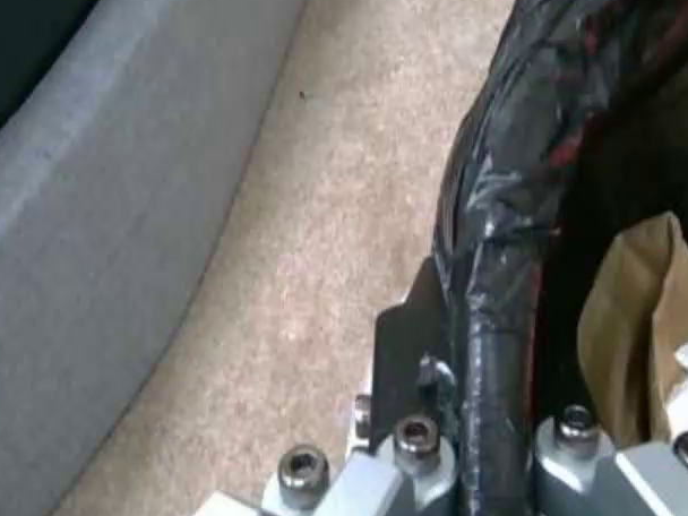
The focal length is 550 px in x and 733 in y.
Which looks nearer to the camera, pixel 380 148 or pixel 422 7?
pixel 380 148

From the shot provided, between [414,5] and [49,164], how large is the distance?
44.2cm

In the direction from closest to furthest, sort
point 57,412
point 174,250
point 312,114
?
1. point 57,412
2. point 174,250
3. point 312,114

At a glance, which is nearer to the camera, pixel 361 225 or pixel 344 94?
pixel 361 225

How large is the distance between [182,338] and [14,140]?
196mm

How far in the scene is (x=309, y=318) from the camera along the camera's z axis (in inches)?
19.66

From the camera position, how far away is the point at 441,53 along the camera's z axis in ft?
2.02

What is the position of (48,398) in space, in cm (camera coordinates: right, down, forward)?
(-22.5, 8.1, 43.1)

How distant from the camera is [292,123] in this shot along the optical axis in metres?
0.62

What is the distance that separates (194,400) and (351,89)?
11.96 inches

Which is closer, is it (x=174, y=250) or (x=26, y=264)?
(x=26, y=264)

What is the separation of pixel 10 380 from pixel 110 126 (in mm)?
152

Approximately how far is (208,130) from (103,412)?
0.21 m

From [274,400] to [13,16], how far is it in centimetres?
27.7

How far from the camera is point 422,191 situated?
1.739ft

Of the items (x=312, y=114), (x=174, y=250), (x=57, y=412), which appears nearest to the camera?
(x=57, y=412)

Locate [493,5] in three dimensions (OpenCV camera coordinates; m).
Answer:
(0.172, -0.216, 0.631)

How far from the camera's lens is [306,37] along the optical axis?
0.68 metres

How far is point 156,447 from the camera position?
1.579 feet

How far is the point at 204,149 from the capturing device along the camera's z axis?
0.52m

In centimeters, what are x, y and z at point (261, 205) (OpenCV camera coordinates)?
(-8.3, -4.0, 57.5)

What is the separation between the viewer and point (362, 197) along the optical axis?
1.801 feet

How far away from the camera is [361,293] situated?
19.58 inches
